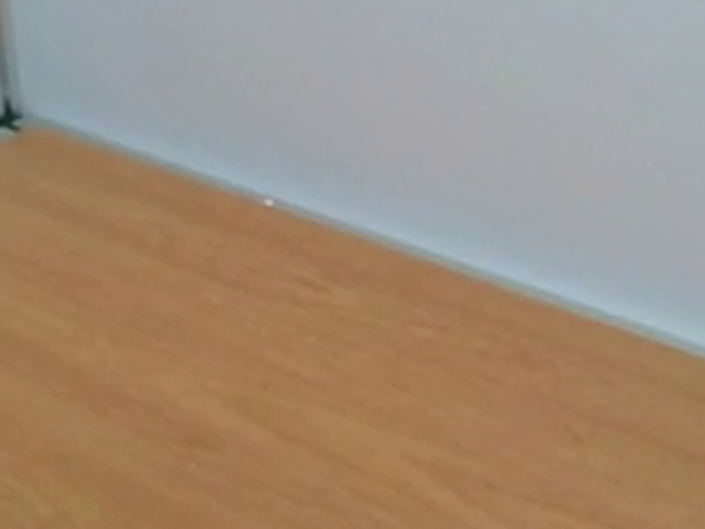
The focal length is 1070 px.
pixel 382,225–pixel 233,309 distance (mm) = 149
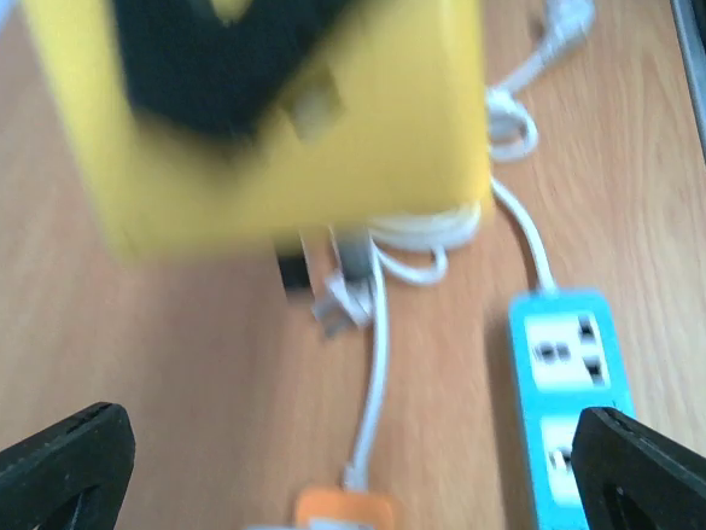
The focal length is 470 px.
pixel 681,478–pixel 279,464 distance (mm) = 245
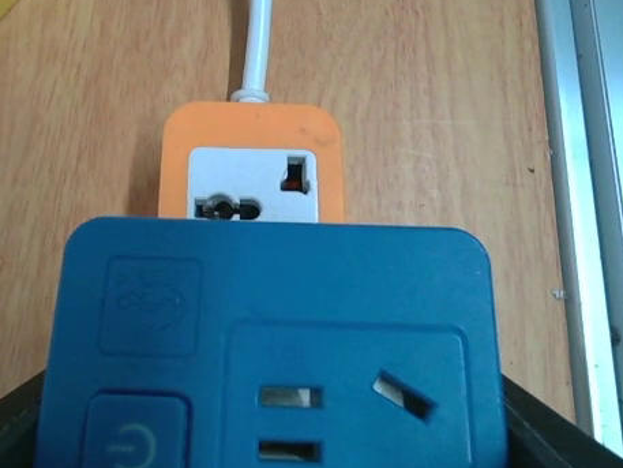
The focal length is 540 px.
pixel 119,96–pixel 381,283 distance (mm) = 131
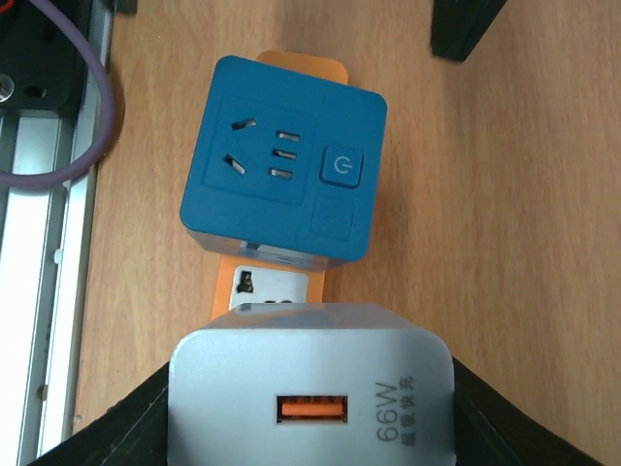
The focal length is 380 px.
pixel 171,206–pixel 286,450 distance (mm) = 165
